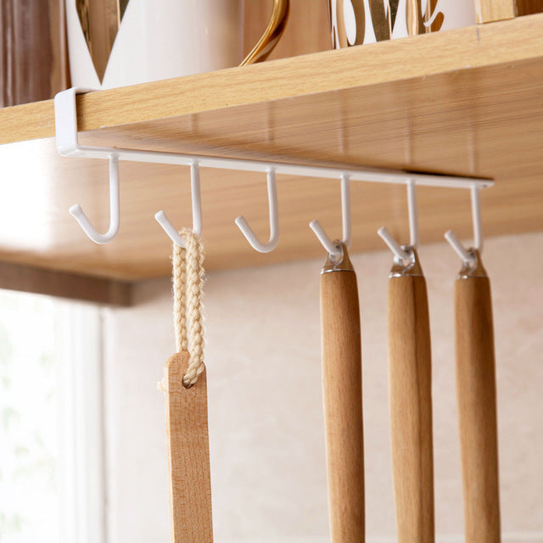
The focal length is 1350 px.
Please give distance of the white metal hook located at x=112, y=209 from the hook rail bar located at x=224, y=163.
[A] 15.0 cm
[B] 10.0 cm
[C] 6.7 cm
[D] 4.5 cm
C
Give your best guess for how wide the white metal hook located at x=112, y=209 is.
[A] 2.4 cm
[B] 19.0 cm
[C] 4.7 cm
[D] 9.5 cm
A
From the camera, how far is the hook rail bar located at x=224, y=163?
[A] 237.7 cm
[B] 129.5 cm
[C] 70.6 cm
C
The white metal hook located at x=112, y=209: how long?
[A] 0.7 cm
[B] 4.3 cm
[C] 1.3 cm
[D] 2.4 cm
B
